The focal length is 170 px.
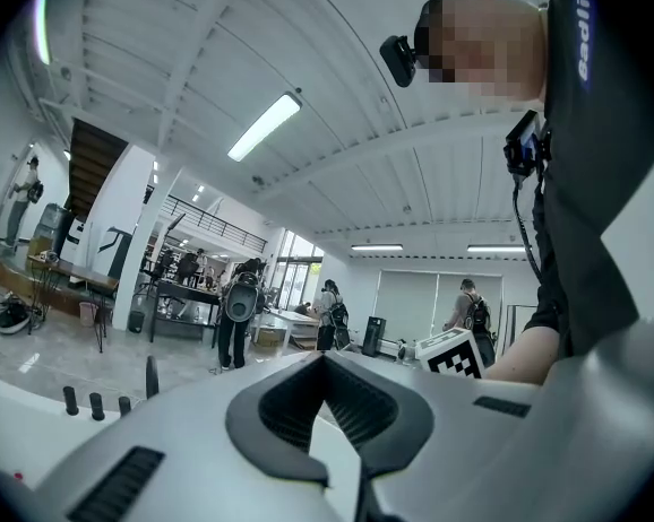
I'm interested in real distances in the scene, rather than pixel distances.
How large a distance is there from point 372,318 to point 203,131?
513.4cm

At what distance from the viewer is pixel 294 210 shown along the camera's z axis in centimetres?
359.6

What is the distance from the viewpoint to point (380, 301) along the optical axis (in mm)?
4942

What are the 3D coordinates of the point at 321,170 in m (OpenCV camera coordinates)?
(-0.061, -1.168, 2.051)

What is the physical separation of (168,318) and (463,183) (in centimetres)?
443.5

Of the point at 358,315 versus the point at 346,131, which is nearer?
the point at 346,131

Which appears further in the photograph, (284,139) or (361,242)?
(361,242)

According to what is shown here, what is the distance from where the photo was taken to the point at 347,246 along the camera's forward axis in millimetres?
4774

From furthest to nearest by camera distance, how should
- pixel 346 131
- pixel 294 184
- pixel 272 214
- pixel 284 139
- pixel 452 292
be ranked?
pixel 452 292 > pixel 272 214 > pixel 294 184 > pixel 284 139 > pixel 346 131

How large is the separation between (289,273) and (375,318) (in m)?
3.05

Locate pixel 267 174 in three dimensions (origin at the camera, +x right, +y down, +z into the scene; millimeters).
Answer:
(-970, -1442, 2580)

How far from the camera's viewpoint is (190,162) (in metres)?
2.17

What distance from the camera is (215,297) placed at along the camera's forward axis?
7.597 ft

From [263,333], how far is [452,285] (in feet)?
16.16

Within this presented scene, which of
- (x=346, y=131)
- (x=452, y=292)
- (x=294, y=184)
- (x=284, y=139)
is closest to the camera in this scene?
(x=346, y=131)

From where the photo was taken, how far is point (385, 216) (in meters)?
3.07

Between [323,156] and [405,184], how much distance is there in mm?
1180

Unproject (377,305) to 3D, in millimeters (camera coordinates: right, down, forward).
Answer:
(1531, 1348, 4958)

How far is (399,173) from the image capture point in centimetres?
200.6

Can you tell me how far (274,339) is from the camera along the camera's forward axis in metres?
3.37

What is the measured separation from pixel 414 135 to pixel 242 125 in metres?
1.96

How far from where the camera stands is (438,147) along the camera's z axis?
1471 millimetres

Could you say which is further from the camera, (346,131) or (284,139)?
(284,139)
